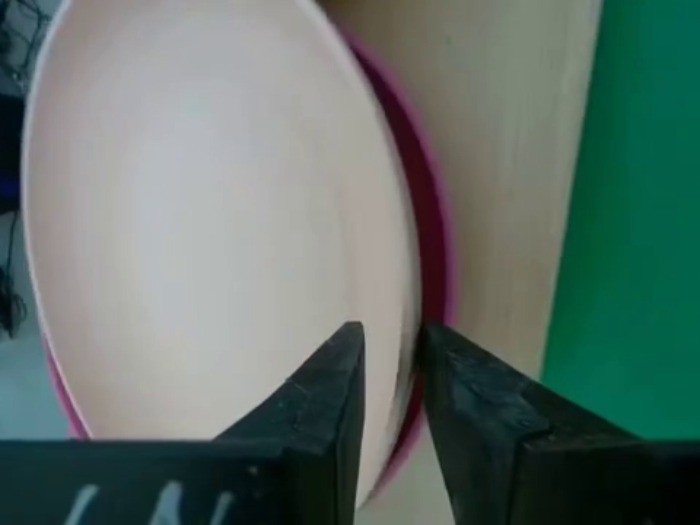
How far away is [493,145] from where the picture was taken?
0.154 m

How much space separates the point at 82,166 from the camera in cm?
19.2

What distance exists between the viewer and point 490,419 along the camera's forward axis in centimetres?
6.7

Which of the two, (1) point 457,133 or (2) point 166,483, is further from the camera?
(1) point 457,133

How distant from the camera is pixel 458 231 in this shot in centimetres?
16.3

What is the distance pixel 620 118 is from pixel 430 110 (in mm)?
148

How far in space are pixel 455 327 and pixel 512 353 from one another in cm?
2.1

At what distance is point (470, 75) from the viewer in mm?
156

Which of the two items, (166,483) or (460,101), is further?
(460,101)

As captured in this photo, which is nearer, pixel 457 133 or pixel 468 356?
pixel 468 356

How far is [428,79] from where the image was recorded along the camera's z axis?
16.3 cm

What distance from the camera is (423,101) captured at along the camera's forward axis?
0.539 ft

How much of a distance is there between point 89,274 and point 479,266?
161 mm

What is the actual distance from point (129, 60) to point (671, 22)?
0.255m

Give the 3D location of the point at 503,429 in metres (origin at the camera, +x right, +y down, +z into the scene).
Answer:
(0.021, 0.022, 0.063)

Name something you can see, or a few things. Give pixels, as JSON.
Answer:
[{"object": "salmon pink plate", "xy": [397, 363]}, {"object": "magenta plate", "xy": [428, 232]}]

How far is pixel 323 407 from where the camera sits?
0.066m

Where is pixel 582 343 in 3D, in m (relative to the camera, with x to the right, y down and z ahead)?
(0.134, 0.047, 0.269)
